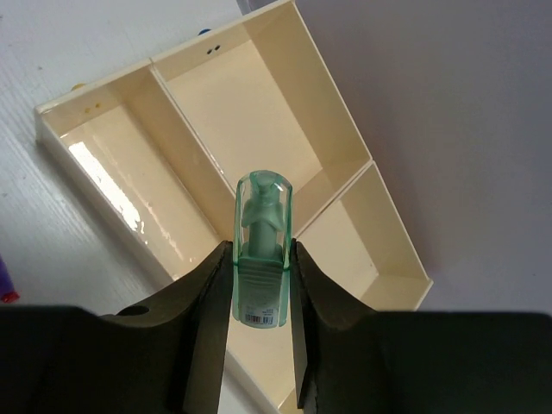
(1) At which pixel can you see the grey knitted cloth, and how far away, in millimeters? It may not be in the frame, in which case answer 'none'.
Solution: none
